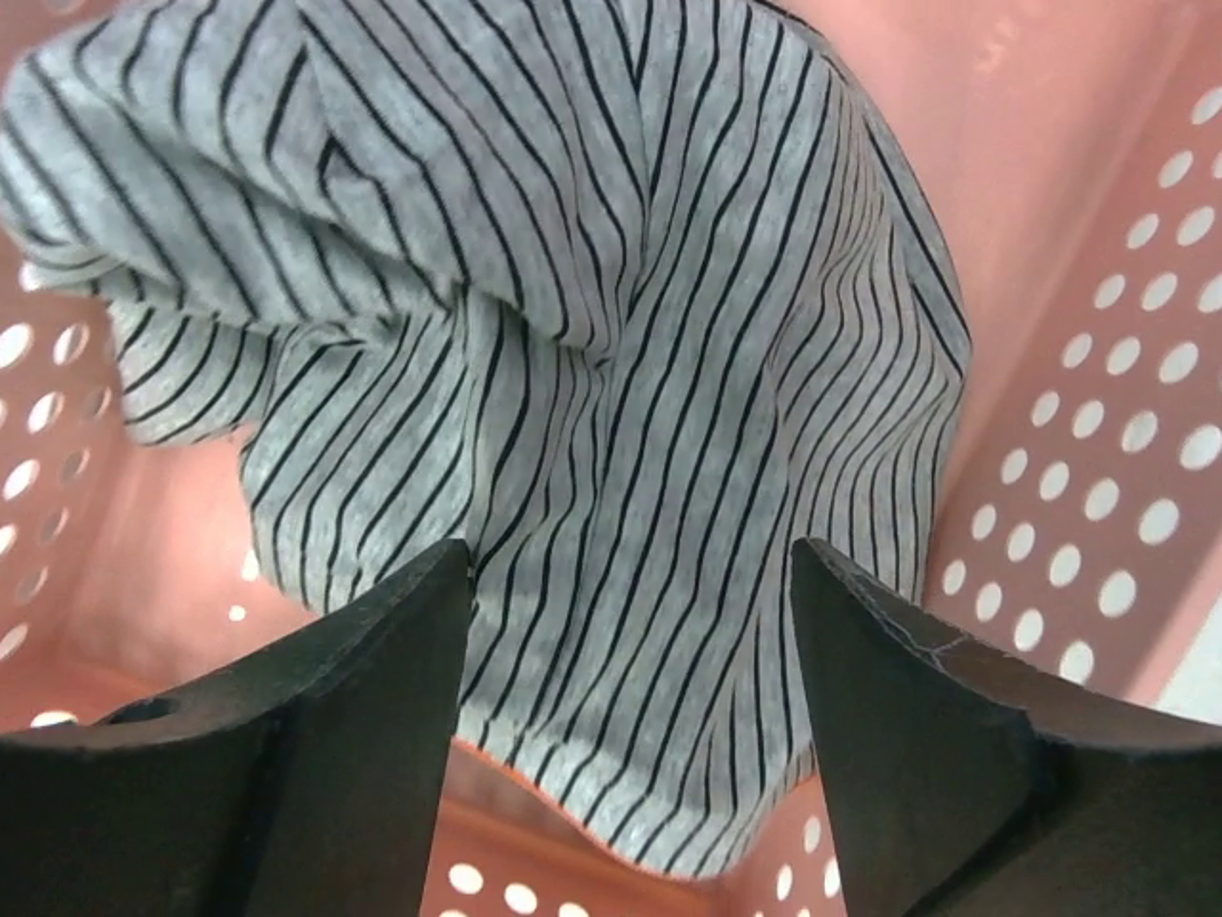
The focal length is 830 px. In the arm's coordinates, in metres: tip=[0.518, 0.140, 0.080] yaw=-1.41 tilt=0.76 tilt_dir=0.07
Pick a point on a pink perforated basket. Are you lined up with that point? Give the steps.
Pink perforated basket: at (1179, 151)
Spot straight below the gripper: (625, 545)
Offset right in the picture ≈ 0.126 m
Offset up in the picture ≈ 0.081 m
Picture right, in the arm's axes = (cos(yaw), sin(yaw)) = (cos(-1.41), sin(-1.41)) = (0.160, -0.987)
Picture up, in the arm's axes = (-sin(yaw), cos(yaw)) = (0.987, 0.160)
Move = offset right · picture right + offset up · picture up = 0.126 · (0.160, -0.987) + 0.081 · (0.987, 0.160) = (0.100, -0.111) m
Target = tip + move = (0.518, 0.140) + (0.100, -0.111) = (0.618, 0.029) m
Distance to move = √(0.100² + (-0.111)²) = 0.149 m
Lined up (within 0.02 m)? 0.149 ≥ 0.02, so no
